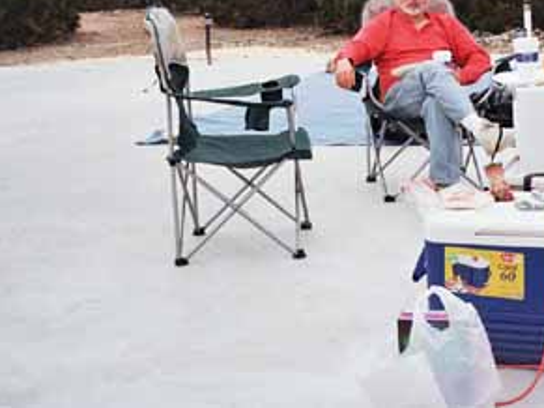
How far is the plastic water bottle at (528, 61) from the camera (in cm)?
402.0
